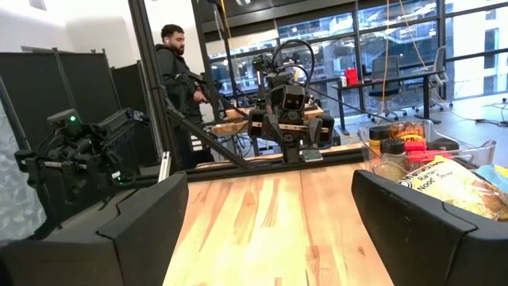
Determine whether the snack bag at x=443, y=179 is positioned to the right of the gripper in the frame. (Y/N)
Y

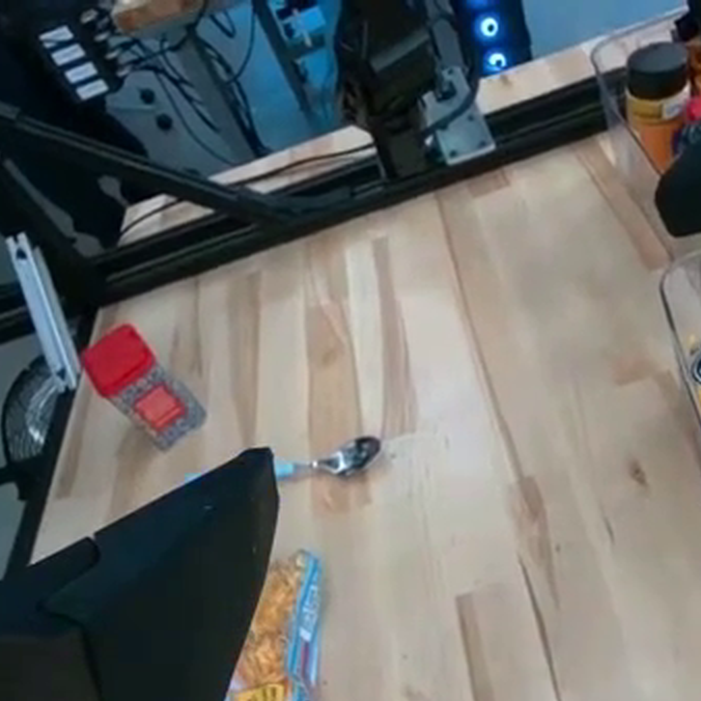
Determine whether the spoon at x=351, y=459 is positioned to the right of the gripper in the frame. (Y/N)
N

